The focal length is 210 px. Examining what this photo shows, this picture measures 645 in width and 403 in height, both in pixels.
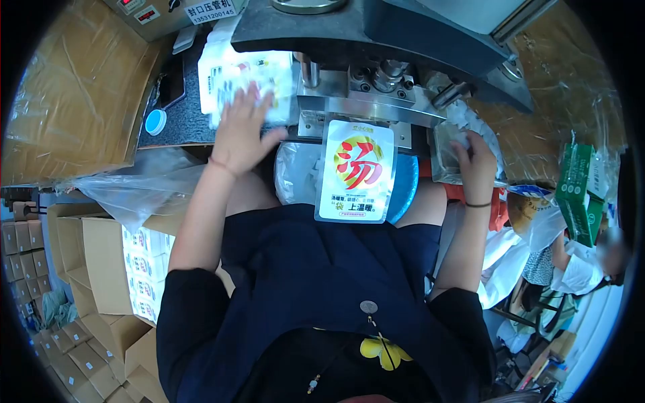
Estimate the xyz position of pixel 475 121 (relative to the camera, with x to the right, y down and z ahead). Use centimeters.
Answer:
(33.5, -17.0, 32.0)

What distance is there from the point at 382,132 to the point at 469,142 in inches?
6.59

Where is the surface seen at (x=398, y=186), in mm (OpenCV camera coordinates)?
(224, -42, 541)

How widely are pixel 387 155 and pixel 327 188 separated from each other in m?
0.114

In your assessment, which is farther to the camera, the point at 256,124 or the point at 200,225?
the point at 256,124

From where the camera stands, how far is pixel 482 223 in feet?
0.971

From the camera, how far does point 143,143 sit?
1.187ft

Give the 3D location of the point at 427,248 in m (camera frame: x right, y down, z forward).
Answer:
(0.287, 0.122, 0.479)

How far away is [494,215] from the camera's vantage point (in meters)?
0.517

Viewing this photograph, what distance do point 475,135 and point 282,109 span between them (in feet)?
1.170

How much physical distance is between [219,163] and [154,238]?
0.695 meters

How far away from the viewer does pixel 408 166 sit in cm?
52.2

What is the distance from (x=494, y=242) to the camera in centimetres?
59.5

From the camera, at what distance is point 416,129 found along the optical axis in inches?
19.50

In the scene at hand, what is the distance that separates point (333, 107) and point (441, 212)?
45.1cm

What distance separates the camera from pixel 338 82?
0.733ft

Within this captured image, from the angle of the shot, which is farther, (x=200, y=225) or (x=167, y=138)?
(x=167, y=138)

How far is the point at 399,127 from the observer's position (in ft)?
1.200

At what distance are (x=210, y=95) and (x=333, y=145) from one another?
274 mm

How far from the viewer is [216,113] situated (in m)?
0.353
